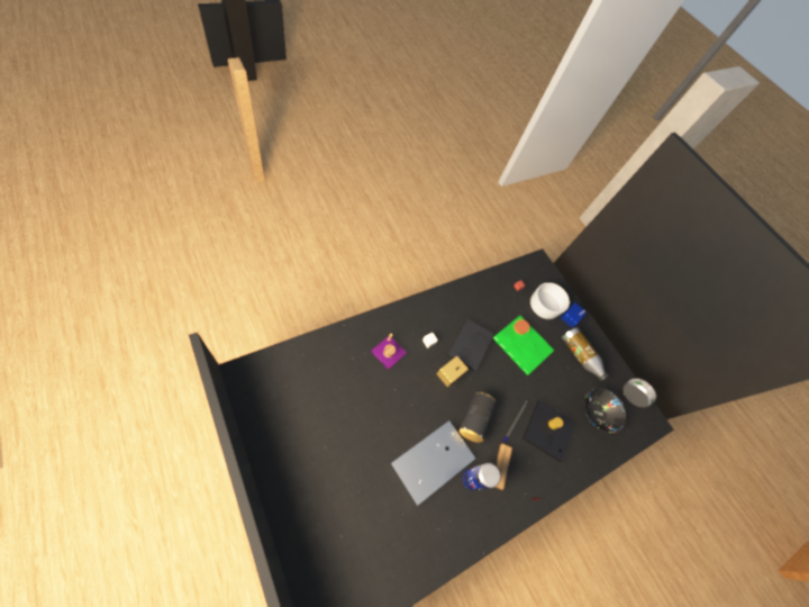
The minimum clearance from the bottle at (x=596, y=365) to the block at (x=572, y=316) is 20 mm.
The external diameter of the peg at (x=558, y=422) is 27 mm.
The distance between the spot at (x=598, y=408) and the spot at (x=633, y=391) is 119 mm.
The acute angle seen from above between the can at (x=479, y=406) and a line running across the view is 64°.
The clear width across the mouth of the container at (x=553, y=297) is 108 mm.
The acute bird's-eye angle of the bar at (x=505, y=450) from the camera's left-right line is 70°.
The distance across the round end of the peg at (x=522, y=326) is 46 mm.
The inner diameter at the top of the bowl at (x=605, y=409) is 129 mm.
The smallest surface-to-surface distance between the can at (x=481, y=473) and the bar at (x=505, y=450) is 27 mm.
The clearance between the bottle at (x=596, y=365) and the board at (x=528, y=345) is 49 mm.
